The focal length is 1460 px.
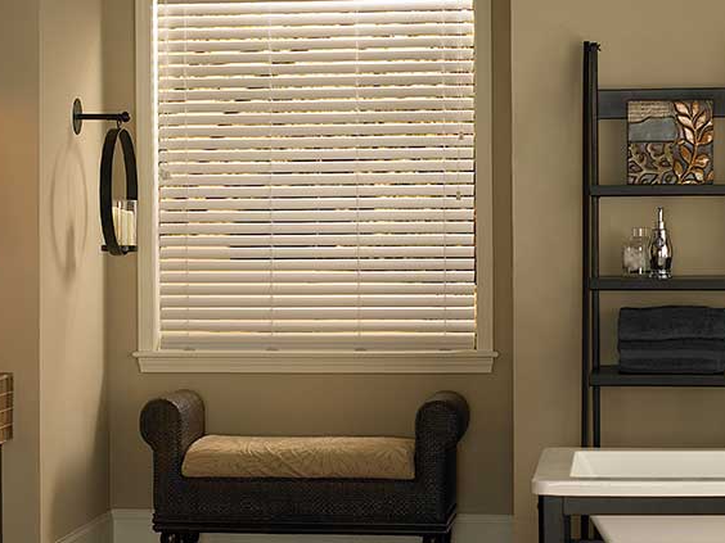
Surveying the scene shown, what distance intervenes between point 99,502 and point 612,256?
208cm

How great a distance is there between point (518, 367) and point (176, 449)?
3.85 feet

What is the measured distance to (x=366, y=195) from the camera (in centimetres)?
528

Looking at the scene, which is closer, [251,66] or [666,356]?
[666,356]

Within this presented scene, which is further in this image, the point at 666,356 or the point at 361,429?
the point at 361,429

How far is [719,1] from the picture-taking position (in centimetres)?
441

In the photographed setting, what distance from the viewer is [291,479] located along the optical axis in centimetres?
475

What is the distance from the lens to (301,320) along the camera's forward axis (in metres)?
5.33

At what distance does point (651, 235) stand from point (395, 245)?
1.19 m

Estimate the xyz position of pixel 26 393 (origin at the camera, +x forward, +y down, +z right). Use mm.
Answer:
(4597, 387, -1064)

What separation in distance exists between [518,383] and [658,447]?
0.47m

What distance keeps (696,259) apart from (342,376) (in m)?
1.44

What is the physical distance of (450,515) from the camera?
16.0 feet

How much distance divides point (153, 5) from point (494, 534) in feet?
7.50

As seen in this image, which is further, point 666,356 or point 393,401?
point 393,401

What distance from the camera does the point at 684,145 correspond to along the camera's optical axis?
436 cm

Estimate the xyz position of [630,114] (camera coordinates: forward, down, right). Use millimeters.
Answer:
(4356, -467, 797)

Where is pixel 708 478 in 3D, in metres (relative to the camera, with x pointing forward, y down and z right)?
(3.55, 0.50, 0.84)

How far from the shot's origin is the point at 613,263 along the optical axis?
4.45 meters

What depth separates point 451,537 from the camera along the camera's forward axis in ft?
17.1

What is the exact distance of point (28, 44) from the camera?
14.9 feet
